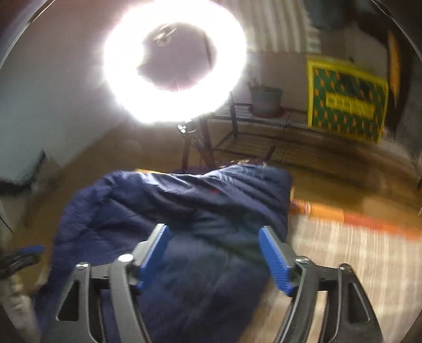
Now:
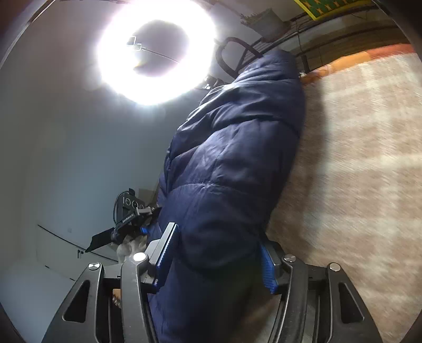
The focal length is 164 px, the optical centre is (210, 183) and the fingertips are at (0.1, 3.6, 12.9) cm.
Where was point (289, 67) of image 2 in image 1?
[284, 193]
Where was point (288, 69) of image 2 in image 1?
[283, 194]
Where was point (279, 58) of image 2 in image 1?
[277, 179]
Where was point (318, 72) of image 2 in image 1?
[298, 207]
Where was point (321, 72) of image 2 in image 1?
[300, 208]
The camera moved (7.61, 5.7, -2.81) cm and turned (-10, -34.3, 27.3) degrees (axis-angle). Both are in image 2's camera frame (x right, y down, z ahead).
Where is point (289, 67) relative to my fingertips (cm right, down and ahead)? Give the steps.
Same point in image 1: (284, 193)
Lens distortion: too large to triangulate
Estimated depth ≈ 13.1 cm
Right of the camera ≈ 8.7 cm
Down from the camera ≈ -12.7 cm
Offset = (right, down, depth) - fingertips = (8.7, -12.7, 13.1) - (0.1, 3.6, 12.9) = (8.6, -16.3, 0.2) cm
If I closed now, would that point be between the fingertips? no
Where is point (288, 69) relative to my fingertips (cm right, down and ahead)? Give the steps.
Same point in image 1: (283, 194)
Lens distortion: too large to triangulate
Estimated depth ≈ 13.0 cm
Right of the camera ≈ 8.3 cm
Down from the camera ≈ -12.2 cm
Offset = (right, down, depth) - fingertips = (8.3, -12.2, 13.0) - (0.1, 3.6, 12.9) = (8.2, -15.8, 0.1) cm
If I closed now, would that point be between the fingertips? no
